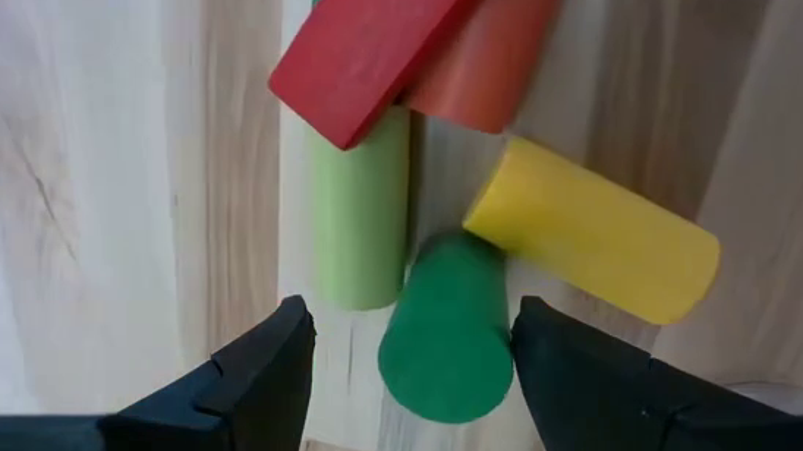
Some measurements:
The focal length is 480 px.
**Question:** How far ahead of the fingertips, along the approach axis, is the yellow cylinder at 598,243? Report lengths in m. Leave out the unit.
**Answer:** 0.016

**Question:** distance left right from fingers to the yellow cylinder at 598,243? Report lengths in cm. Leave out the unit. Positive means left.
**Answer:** -4.8

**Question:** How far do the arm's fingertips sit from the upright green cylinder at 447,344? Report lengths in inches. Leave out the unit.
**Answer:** 0.4

